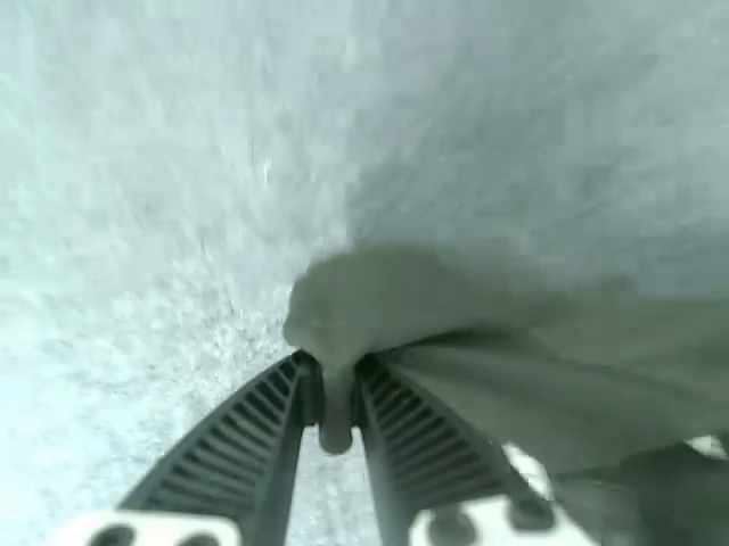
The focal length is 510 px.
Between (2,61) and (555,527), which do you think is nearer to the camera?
(555,527)

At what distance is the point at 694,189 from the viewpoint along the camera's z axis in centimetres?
22.1

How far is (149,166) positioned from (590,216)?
0.679 feet

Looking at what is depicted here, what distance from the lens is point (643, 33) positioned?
0.216 m

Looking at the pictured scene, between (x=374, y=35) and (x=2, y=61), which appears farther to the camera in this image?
(x=2, y=61)

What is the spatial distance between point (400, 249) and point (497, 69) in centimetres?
8.9

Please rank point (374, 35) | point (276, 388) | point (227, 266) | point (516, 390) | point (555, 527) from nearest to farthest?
1. point (555, 527)
2. point (276, 388)
3. point (516, 390)
4. point (374, 35)
5. point (227, 266)

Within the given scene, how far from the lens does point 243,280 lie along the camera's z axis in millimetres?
251

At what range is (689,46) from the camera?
0.214 metres

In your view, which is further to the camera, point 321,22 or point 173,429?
point 173,429

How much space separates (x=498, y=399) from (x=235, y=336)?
0.128 m

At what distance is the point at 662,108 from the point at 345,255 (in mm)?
150

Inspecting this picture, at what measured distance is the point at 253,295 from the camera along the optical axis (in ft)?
0.823

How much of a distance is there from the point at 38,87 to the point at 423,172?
194 millimetres

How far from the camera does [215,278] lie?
0.830ft

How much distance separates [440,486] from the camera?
0.085 m

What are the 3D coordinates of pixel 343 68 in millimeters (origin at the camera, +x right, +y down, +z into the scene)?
(-9, -93, 234)

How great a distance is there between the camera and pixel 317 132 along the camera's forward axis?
0.238m

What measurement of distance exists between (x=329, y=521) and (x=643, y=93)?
9.59 inches

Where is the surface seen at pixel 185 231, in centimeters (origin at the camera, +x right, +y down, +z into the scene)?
(-8.7, -2.1, 25.2)

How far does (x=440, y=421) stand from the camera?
10.2 cm

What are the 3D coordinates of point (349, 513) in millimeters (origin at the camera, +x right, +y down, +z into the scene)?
(-7, 118, 254)

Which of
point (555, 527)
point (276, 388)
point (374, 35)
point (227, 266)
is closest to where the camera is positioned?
point (555, 527)
